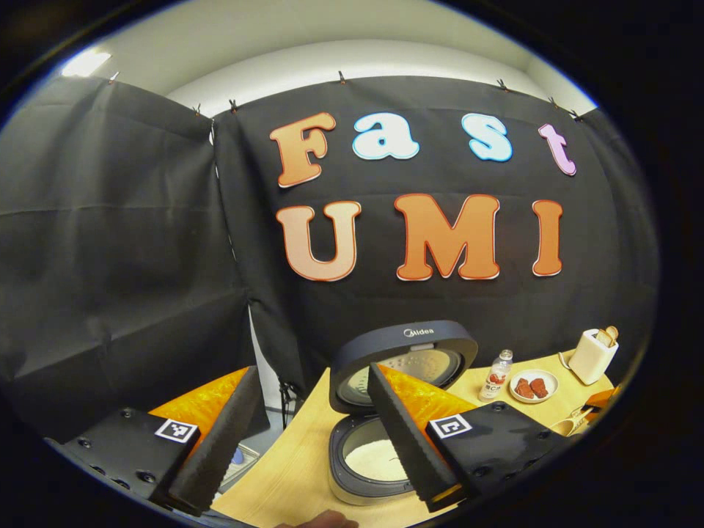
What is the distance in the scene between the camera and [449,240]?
2.351 feet

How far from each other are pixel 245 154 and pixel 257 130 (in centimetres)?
14.0

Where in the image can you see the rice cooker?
(375,458)

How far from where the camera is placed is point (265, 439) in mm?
1015

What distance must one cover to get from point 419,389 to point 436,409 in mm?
23

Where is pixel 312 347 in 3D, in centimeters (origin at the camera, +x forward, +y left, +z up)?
(101.6, 17.0, -44.5)

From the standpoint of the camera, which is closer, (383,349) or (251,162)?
(383,349)

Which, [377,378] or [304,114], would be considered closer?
[377,378]

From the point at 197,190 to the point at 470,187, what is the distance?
1.014 metres

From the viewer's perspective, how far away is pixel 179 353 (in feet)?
1.742

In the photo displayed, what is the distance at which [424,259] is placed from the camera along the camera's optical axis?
2.444ft

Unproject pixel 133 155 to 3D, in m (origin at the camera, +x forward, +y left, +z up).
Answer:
(0.408, 0.652, 0.400)

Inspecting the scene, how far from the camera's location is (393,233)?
76.3 centimetres

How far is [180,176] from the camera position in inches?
25.35

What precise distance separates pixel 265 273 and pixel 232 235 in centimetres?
24.3

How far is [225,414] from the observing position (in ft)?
0.244

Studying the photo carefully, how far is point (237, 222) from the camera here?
90.8 centimetres

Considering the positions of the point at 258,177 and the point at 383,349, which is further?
the point at 258,177
